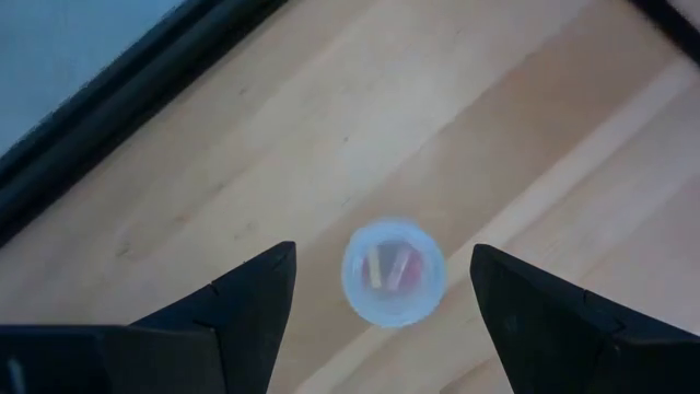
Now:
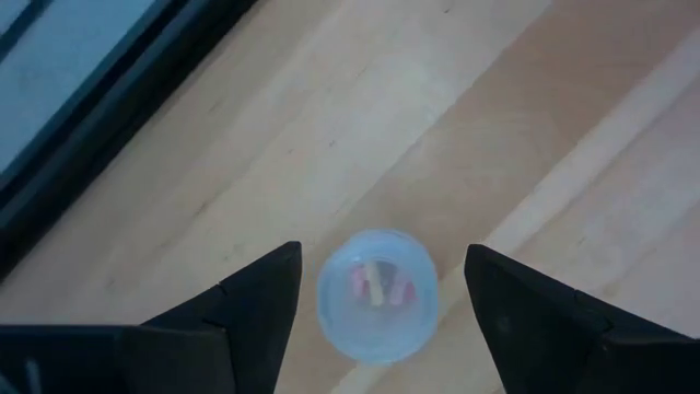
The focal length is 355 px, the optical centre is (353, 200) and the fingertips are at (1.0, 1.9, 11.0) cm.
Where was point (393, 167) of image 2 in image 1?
[401, 166]
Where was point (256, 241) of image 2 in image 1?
[269, 223]
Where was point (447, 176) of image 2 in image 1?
[449, 175]
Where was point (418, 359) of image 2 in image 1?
[422, 326]
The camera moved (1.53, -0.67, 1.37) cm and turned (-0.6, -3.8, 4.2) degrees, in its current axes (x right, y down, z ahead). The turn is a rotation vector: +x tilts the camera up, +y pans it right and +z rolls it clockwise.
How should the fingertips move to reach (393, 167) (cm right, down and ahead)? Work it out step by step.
In image 1: (401, 166)
Lens distortion: small
Corrected for the turn = (401, 166) rotated by (0.6, 3.8, -4.2) degrees = (422, 158)
Shift in x = 422 - 393 = 29 px
Pixels from centre = 422 - 353 = 69 px
Depth = (focal length * move right - pixels from centre * move ahead) / shift = (355 * 1.53 - 69 * 1.37) / 29 = (543.15 - 94.53) / 29 = 448.62 / 29 = 15.5 cm
Right of the camera = (x - centre x) * depth / focal length = (393 - 353) * 15.5 / 355 = 1.7 cm
Down from the camera = (y - centre y) * depth / focal length = (167 - 200) * 15.5 / 355 = -1.4 cm
From the fingertips = (right, down, depth) - fingertips = (1.7, -1.4, 15.5) - (1.0, 1.9, 11.0) = (0.7, -3.3, 4.5) cm
Between the fingers? no
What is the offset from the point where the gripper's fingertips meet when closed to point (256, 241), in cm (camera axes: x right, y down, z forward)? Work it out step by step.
In image 1: (269, 223)
Lens distortion: small
Corrected for the turn = (269, 223) rotated by (0.6, 3.8, -4.2) degrees = (295, 224)
Shift in x = 295 - 256 = 39 px
Pixels from centre = 295 - 353 = -58 px
Depth = (focal length * move right - pixels from centre * move ahead) / shift = (355 * 1.53 - (-58) * 1.37) / 39 = (543.15 - (-79.46)) / 39 = 622.61 / 39 = 16.0 cm
Right of the camera = (x - centre x) * depth / focal length = (256 - 353) * 16.0 / 355 = -4.4 cm
Down from the camera = (y - centre y) * depth / focal length = (241 - 200) * 16.0 / 355 = 1.8 cm
From the fingertips = (right, down, depth) - fingertips = (-4.4, 1.8, 16.0) - (1.0, 1.9, 11.0) = (-5.4, -0.1, 5.0) cm
Between the fingers? no
